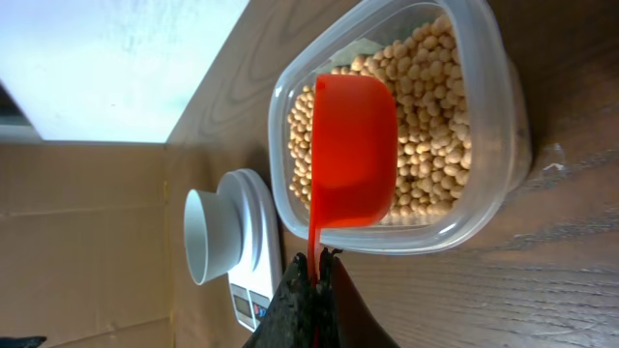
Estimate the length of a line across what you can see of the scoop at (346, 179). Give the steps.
Real size ≈ 2.8 cm
Edges: (312, 178), (394, 181)
Size in the image = √((394 − 312)² + (181 − 178)²) = 82 px
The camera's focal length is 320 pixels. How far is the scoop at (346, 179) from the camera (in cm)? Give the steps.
Distance = focal length × real size / size in the image = 320 × 2.8 / 82 = 10.9 cm
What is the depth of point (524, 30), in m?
0.157
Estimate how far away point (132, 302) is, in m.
1.021
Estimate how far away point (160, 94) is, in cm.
73.6
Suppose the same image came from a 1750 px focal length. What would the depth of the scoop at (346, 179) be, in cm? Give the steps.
Distance = focal length × real size / size in the image = 1750 × 2.8 / 82 = 59.8 cm
